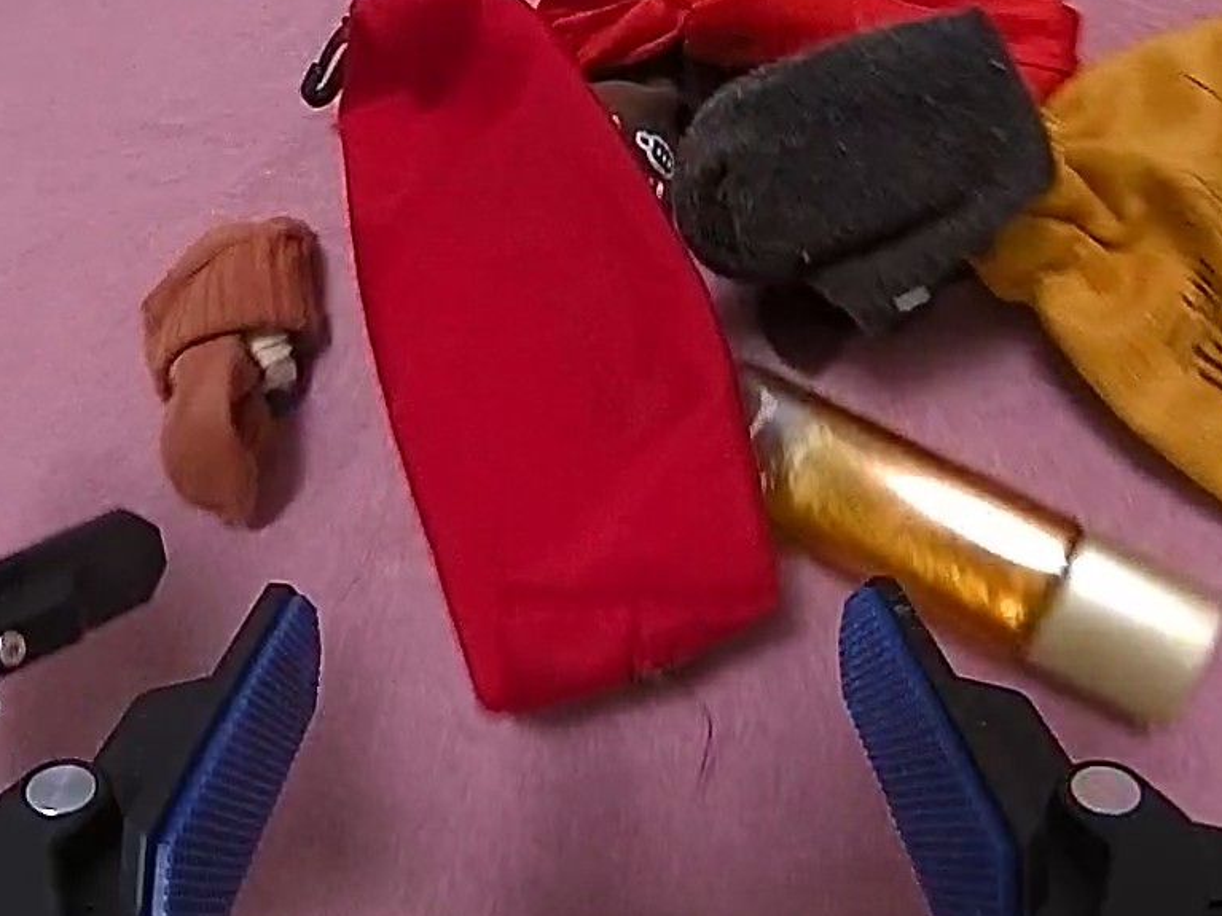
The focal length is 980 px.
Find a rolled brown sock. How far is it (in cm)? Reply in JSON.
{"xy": [239, 364], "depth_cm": 23.2}
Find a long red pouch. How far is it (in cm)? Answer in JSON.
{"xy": [550, 364], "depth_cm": 19.5}
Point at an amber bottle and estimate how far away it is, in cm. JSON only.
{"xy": [963, 553], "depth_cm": 16.6}
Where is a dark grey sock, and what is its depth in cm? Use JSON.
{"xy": [859, 164], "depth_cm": 16.1}
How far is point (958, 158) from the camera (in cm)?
15.6
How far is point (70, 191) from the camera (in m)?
0.321
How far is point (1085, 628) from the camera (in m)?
0.155
